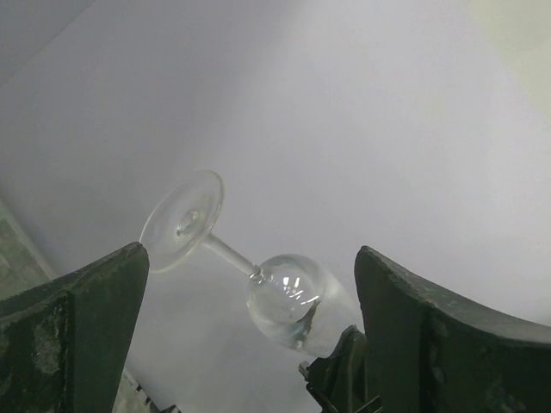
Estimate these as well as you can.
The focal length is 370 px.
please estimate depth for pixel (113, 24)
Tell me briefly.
Estimated at 66.3 cm.
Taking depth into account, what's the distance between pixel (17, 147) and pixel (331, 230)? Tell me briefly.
Roughly 62.5 cm in a straight line.
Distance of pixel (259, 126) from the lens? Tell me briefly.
Roughly 66.2 cm.
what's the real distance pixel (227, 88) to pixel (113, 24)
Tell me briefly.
Straight line: 24.2 cm.
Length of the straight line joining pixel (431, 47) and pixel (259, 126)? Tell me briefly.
Straight line: 31.7 cm.
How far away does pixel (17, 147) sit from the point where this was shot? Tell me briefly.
That's 70.6 cm.
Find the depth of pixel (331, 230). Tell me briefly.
It's roughly 67.1 cm from the lens.
